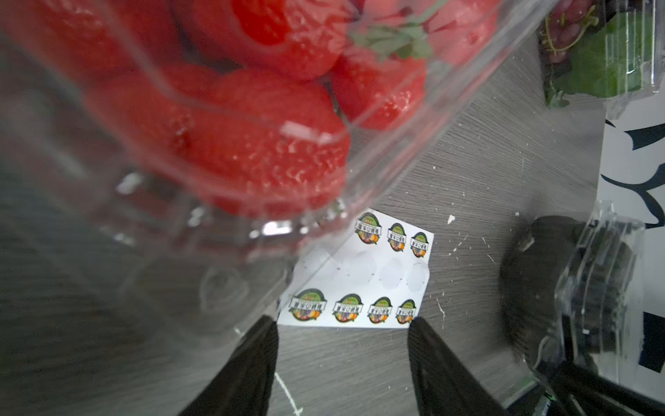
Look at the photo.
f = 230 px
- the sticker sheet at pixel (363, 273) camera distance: 152mm
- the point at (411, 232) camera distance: 177mm
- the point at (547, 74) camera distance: 293mm
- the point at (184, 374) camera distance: 103mm
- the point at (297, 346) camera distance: 132mm
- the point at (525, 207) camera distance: 293mm
